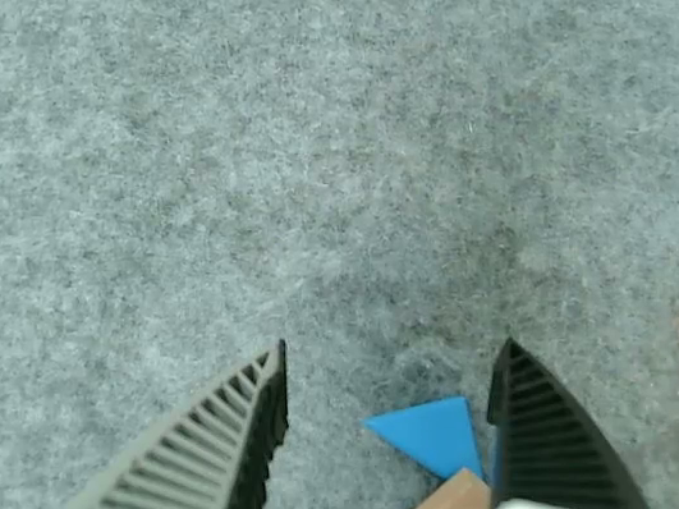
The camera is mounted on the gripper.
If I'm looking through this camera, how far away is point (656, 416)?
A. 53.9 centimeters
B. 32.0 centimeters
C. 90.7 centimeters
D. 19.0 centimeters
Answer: D
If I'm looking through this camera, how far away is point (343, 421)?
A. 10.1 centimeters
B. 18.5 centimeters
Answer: B
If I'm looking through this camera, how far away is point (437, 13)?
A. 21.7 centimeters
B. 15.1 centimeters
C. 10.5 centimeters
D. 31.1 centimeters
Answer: A
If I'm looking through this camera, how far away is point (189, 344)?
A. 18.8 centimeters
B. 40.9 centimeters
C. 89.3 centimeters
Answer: A
